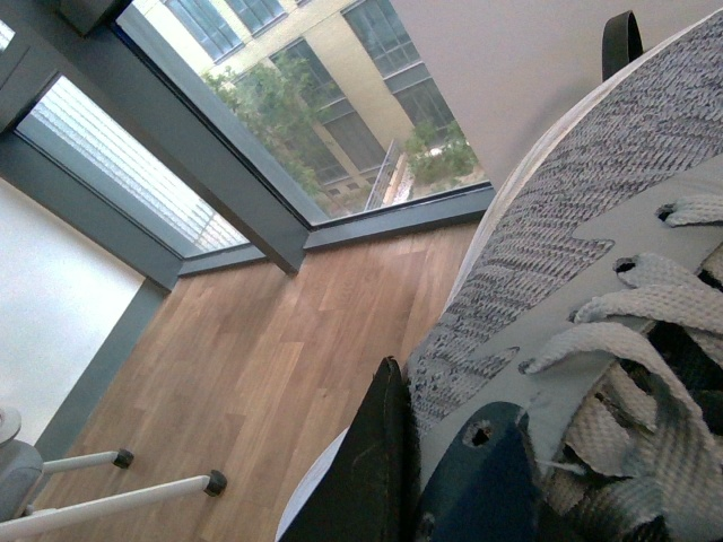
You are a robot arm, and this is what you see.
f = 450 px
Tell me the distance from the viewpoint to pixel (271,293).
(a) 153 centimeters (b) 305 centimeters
a
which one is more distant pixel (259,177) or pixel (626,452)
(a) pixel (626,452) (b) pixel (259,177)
b
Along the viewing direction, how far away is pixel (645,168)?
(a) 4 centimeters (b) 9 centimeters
b
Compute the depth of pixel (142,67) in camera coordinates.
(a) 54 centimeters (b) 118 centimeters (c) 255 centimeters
b
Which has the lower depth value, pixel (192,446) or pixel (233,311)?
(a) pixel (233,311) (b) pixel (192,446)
b
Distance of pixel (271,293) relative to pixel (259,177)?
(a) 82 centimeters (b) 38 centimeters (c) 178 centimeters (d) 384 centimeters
b
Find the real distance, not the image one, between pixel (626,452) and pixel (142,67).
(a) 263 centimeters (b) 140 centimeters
b
